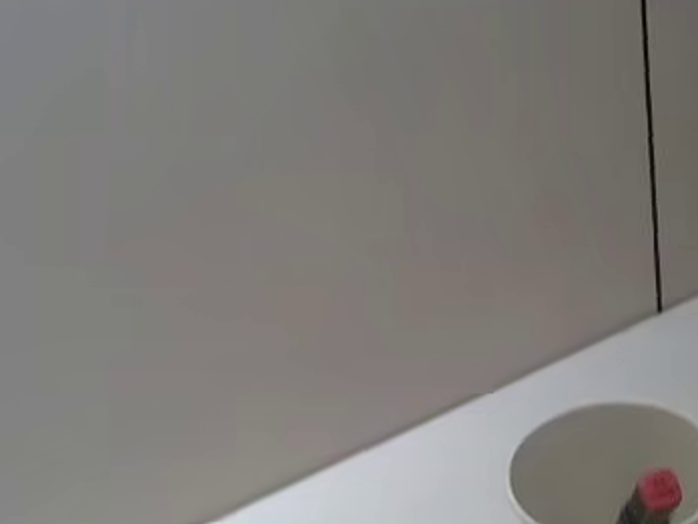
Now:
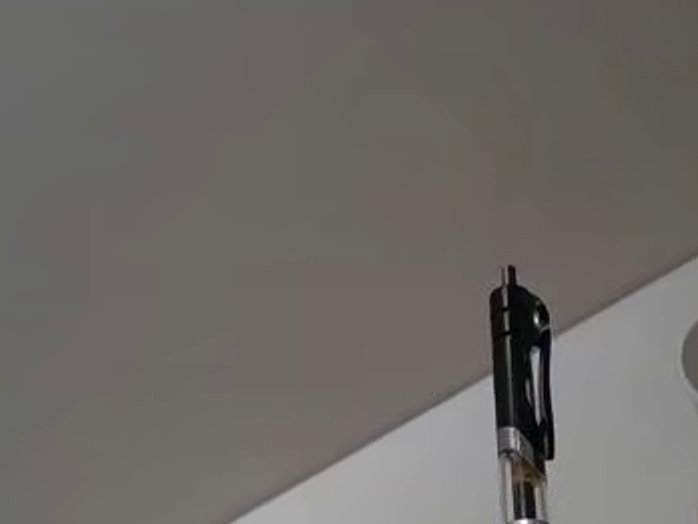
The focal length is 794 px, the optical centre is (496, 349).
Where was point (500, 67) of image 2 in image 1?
[388, 301]
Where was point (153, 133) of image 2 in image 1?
[53, 350]
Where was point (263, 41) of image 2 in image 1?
[168, 274]
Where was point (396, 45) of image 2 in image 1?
[292, 281]
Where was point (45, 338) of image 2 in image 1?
out of view
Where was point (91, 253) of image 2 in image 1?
out of view
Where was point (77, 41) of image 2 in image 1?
out of view
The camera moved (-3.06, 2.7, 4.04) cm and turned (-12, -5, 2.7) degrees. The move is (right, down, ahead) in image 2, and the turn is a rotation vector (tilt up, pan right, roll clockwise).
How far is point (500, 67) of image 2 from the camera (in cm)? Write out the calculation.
In image 1: (388, 301)
Lens distortion: small
Without the rotation = (388, 301) rotated by (12, 5, -2.7) degrees = (449, 134)
Disparity in y = 134 - 67 = 67 px
Pixels from centre = 134 - 349 = -215 px
Depth = (focal length * move down - pixels from centre * move ahead) / disparity = (794 * 2.7 - (-215) * 4.04) / 67 = (2143.8 - (-868.6)) / 67 = 3012.4 / 67 = 45.0 cm
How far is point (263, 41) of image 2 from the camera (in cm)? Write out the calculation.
In image 1: (168, 274)
Lens distortion: small
Without the rotation = (168, 274) rotated by (12, 5, -2.7) degrees = (228, 120)
Disparity in y = 120 - 41 = 79 px
Pixels from centre = 120 - 349 = -229 px
Depth = (focal length * move down - pixels from centre * move ahead) / disparity = (794 * 2.7 - (-229) * 4.04) / 79 = (2143.8 - (-925.16)) / 79 = 3068.96 / 79 = 38.8 cm
